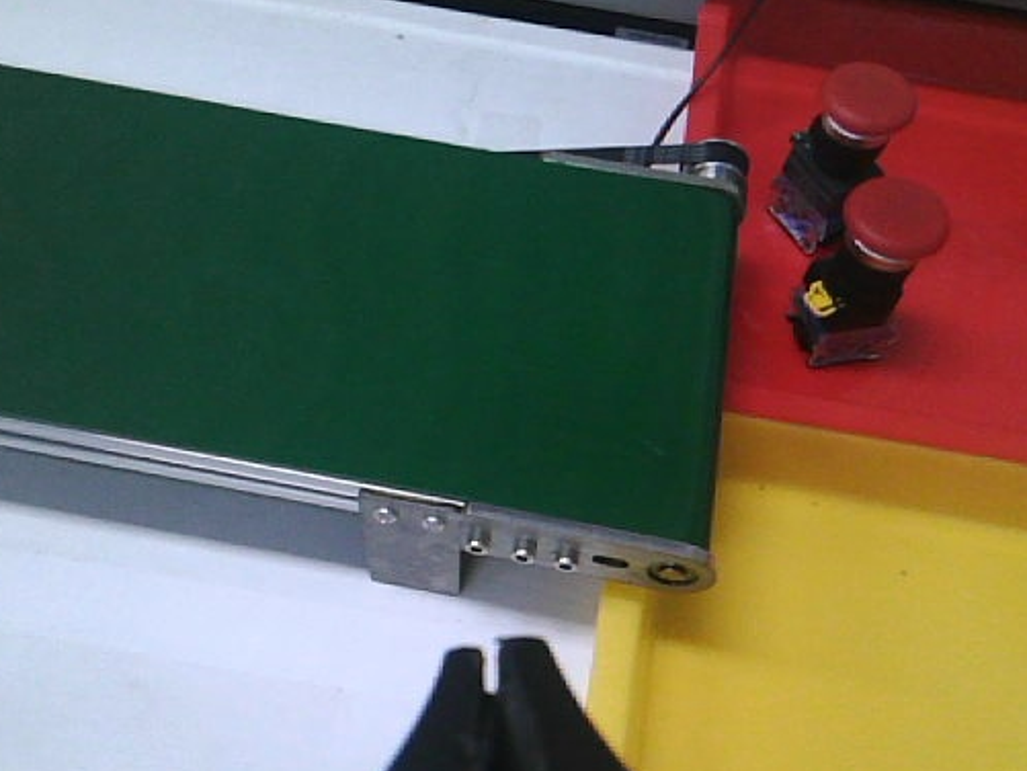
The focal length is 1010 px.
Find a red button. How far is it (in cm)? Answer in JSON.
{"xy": [896, 216], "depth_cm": 37.2}
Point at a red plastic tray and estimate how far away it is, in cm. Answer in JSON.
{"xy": [1019, 359], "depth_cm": 43.7}
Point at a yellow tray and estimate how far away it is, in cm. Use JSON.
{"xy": [892, 722], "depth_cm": 35.6}
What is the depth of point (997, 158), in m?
0.497
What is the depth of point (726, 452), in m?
0.396
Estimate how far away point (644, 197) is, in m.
0.380
